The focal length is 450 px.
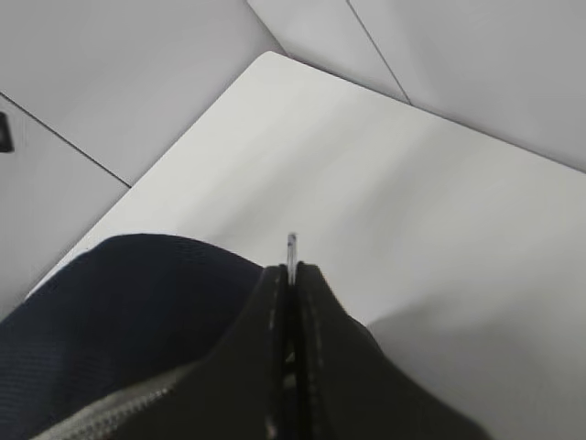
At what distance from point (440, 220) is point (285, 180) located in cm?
20.4

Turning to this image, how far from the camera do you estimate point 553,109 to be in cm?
25.5

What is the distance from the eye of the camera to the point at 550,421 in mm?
213

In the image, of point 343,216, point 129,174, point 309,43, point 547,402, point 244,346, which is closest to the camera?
point 244,346

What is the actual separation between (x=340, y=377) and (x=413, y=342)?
0.750 ft

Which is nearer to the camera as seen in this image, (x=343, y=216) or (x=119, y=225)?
(x=343, y=216)

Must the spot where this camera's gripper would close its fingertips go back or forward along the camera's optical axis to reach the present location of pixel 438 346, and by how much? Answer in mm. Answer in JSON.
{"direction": "forward", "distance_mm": 149}

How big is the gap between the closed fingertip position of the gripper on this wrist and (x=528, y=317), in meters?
0.184

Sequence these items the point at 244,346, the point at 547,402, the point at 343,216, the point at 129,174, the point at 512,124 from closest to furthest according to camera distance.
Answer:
1. the point at 244,346
2. the point at 547,402
3. the point at 512,124
4. the point at 343,216
5. the point at 129,174

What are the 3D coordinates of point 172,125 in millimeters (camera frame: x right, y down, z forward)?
(-210, -134, 771)

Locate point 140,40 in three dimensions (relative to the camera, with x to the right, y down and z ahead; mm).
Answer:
(-238, -251, 697)

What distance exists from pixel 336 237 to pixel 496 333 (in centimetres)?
15.5

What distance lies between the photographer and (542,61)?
0.230 m

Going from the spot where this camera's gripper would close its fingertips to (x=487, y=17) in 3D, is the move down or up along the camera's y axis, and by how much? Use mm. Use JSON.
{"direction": "up", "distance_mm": 123}

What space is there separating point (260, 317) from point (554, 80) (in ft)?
0.719

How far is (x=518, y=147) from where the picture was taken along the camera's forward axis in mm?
319

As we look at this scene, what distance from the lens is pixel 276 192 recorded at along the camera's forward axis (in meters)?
0.484

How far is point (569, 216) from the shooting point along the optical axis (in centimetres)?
26.5

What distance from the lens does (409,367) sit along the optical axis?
0.273 meters

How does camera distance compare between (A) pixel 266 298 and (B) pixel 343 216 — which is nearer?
(A) pixel 266 298

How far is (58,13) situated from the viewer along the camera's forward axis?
638 mm

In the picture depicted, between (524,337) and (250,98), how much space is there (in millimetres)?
534

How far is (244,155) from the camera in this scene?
23.09 inches

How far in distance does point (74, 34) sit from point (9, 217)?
306mm

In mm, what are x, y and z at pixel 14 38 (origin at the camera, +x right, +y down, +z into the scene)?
(-390, -228, 628)

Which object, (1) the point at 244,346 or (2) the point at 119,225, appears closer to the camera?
(1) the point at 244,346

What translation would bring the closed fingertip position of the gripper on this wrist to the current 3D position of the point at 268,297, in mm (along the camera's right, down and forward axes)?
(-5, -5, -23)
